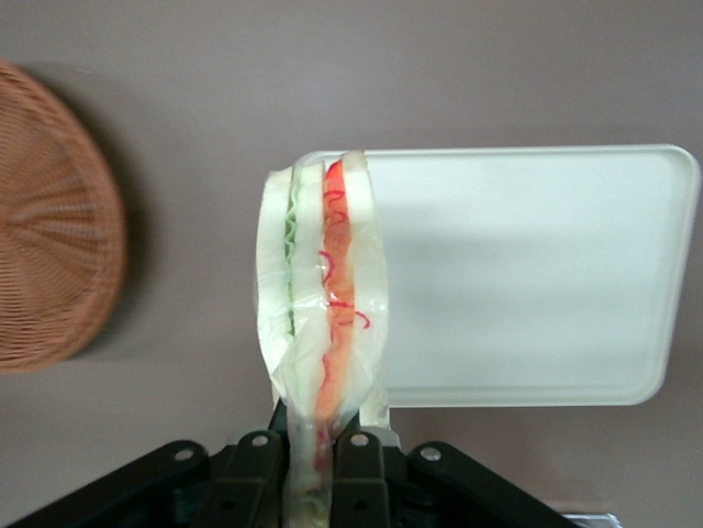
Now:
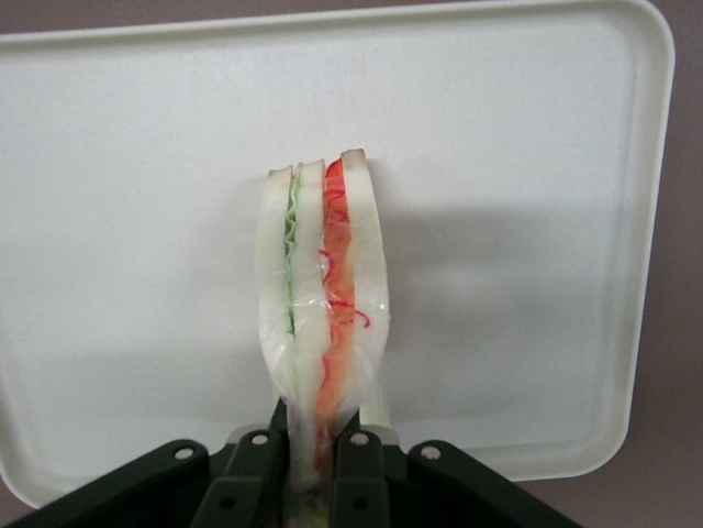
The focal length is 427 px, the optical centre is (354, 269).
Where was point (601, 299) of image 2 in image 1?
[651, 300]
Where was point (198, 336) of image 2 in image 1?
[421, 307]
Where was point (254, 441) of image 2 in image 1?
on the gripper
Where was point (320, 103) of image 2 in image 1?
[509, 187]
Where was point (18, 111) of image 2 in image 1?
hidden
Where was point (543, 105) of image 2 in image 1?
[627, 193]
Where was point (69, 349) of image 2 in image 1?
hidden
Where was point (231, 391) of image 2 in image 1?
[433, 340]
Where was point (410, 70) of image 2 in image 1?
[558, 173]
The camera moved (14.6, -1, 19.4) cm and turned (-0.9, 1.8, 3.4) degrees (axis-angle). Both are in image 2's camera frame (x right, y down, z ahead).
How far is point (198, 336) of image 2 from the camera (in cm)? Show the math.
In image 1: (421, 307)
Lens distortion: small
With the camera's turn undone = (421, 307) rotated by (0.9, -1.8, -3.4) degrees = (409, 296)
Shift in x = 409 - 198 = 211 px
Pixels from centre = 409 - 354 = 55 px
Depth = (focal length × move right - pixels from centre × move ahead) / shift = (427 × 14.6 - 55 × 19.4) / 211 = (6234.2 - 1067) / 211 = 5167.2 / 211 = 24.5 cm
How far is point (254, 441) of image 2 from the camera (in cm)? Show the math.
In image 1: it moves with the camera, so can't triangulate
Estimated depth ≈ 11.6 cm
